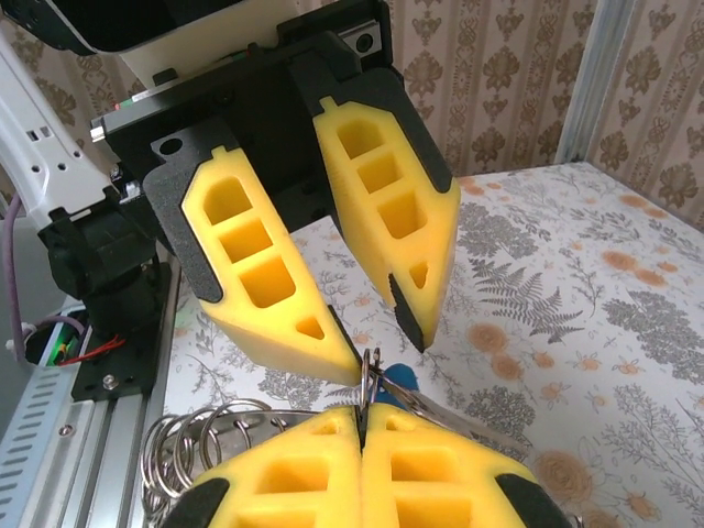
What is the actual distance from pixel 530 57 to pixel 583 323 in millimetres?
507

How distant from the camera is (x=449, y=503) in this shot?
0.06m

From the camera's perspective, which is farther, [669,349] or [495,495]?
[669,349]

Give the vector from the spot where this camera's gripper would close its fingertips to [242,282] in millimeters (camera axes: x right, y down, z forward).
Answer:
(-28, -31, 9)

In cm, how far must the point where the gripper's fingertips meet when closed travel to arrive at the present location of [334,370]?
1.4

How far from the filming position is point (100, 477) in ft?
1.10

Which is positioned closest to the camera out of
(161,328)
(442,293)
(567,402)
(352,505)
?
(352,505)

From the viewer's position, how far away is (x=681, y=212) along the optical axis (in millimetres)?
664

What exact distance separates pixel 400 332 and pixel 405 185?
0.36 metres

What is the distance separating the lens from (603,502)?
1.025ft

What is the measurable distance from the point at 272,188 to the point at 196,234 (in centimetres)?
5.2

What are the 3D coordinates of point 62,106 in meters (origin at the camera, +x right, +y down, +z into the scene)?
(-0.419, -0.225, 0.607)

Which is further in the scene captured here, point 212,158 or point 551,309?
point 551,309

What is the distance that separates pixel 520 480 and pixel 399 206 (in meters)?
0.07

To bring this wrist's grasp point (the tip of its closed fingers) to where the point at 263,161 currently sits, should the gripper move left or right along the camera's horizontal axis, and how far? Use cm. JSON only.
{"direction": "left", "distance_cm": 3.2}

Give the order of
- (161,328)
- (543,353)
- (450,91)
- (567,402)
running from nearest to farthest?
(567,402)
(543,353)
(161,328)
(450,91)

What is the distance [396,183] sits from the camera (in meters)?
0.11

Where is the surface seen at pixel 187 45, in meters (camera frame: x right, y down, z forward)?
(-0.048, -0.063, 0.122)

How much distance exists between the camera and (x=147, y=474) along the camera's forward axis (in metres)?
0.32

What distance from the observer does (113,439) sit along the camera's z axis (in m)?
0.36

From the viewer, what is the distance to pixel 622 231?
23.61 inches

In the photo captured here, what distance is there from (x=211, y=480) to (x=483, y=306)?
45.2 centimetres

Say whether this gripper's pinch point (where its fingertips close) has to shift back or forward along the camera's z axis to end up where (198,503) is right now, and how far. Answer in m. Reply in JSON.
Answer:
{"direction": "back", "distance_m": 0.035}

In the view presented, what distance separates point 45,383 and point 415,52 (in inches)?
26.12

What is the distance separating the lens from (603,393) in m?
0.39

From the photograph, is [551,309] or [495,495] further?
[551,309]

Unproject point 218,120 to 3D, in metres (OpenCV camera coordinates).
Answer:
(-0.038, -0.040, 0.118)
